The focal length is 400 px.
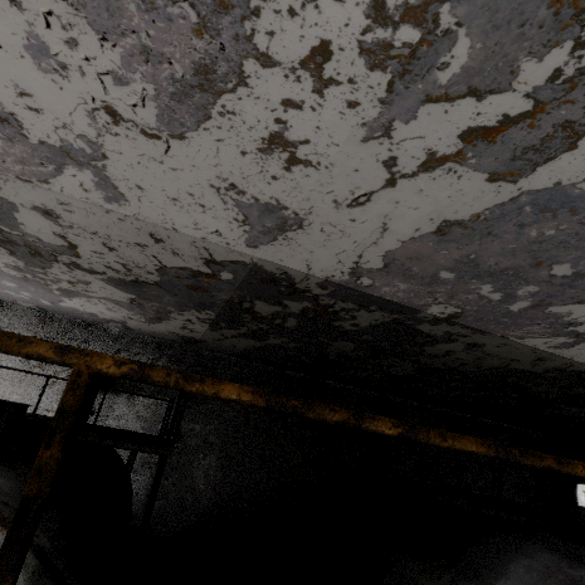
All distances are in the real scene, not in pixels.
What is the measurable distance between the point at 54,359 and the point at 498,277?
5329 mm

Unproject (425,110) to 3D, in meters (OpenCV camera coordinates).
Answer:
(1.09, -1.49, 3.18)

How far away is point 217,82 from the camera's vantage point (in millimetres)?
3359

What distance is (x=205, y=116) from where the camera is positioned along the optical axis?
376 cm

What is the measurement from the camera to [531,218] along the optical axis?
165 inches

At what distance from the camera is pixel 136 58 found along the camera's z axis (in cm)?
330

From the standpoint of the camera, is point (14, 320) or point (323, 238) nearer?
point (323, 238)

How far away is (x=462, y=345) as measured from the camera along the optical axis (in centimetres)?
866

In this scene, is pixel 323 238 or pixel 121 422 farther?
pixel 121 422

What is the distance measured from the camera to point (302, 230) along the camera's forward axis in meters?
5.39

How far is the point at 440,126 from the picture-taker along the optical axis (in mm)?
3301

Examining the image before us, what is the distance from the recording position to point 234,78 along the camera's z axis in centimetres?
328

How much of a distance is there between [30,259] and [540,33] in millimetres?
9514

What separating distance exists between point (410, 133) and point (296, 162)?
1.20m

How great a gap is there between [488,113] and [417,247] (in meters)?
2.27

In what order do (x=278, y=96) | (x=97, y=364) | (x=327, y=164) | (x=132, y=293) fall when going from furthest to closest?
(x=132, y=293)
(x=327, y=164)
(x=278, y=96)
(x=97, y=364)

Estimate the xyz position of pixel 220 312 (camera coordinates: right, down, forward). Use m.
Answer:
(-1.69, 0.47, 9.79)

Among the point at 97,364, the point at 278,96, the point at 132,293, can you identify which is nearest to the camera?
the point at 97,364

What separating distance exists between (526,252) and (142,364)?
4515 millimetres

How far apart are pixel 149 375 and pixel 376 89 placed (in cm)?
268

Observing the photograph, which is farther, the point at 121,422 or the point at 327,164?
the point at 121,422

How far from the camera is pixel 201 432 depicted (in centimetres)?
1390

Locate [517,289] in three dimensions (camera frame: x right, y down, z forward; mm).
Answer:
(3326, -45, 5770)
